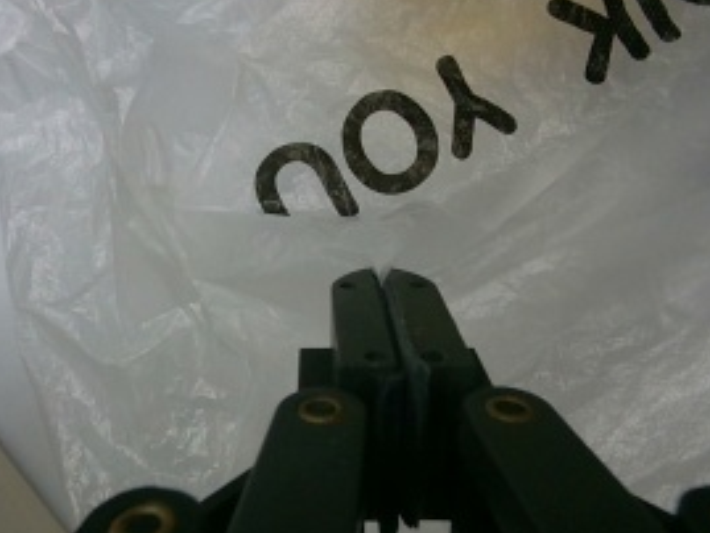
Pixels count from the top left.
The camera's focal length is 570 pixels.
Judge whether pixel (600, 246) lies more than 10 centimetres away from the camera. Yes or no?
yes
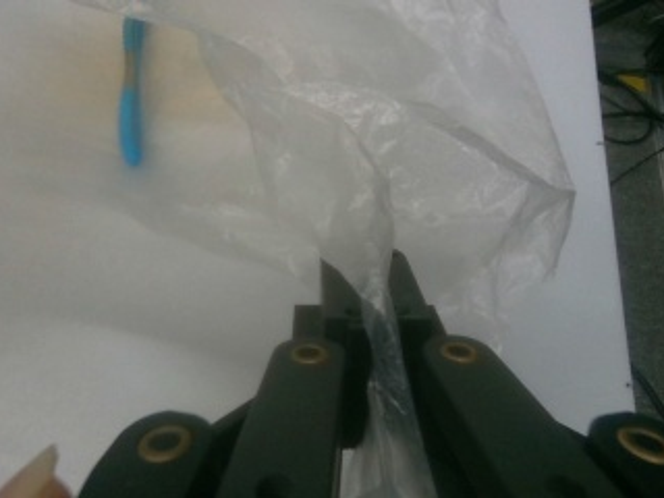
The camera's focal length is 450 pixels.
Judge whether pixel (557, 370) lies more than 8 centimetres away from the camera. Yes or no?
yes
